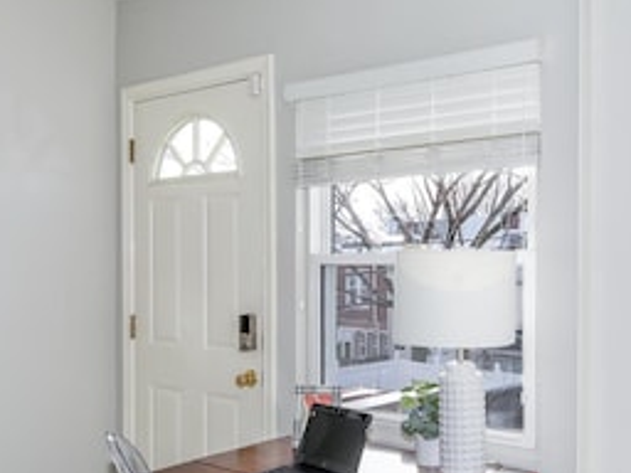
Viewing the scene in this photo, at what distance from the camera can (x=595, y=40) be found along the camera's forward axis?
7.04 ft

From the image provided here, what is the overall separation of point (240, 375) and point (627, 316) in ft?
5.47

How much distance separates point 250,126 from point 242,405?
3.69 feet

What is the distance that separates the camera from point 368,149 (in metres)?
2.72

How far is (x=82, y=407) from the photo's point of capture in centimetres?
369

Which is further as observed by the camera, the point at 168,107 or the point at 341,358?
the point at 168,107

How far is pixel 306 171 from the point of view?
2928 millimetres

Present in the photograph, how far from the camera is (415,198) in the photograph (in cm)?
268

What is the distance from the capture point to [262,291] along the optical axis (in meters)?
3.09

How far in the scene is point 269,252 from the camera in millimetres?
3062

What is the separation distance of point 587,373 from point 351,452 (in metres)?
0.73

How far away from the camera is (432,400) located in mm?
2283

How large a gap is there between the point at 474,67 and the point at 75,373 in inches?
92.0

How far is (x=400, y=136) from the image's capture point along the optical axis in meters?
2.61

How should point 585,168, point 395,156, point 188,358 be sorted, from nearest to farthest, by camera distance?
point 585,168
point 395,156
point 188,358

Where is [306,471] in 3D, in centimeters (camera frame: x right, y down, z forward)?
(-2, 71, 228)

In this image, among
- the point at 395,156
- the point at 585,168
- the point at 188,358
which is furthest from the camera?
the point at 188,358

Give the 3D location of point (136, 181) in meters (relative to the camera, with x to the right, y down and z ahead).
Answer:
(-0.79, -0.24, 3.73)

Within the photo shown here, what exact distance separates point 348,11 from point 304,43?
235 mm

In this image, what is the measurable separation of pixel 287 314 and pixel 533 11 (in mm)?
1435

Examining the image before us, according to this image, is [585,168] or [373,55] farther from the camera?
[373,55]

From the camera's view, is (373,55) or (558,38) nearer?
(558,38)

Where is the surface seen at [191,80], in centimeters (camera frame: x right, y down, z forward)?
(-50, -65, 344)
